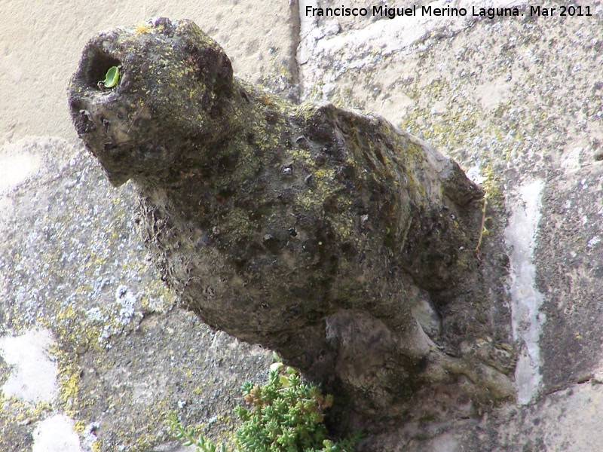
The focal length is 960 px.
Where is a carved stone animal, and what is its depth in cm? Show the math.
Position in the image: (292, 221)
Edge pixels: (84, 52), (509, 395)
Apparent size = sqrt((509 - 84)^2 + (395 - 52)^2) = 546 px
True size ≈ 70.0 cm
Depth = focal length * true size / apparent size = 960 * 70.0 / 546 = 123.1 cm
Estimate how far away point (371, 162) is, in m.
1.278
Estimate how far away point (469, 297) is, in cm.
144.1
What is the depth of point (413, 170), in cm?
139.3
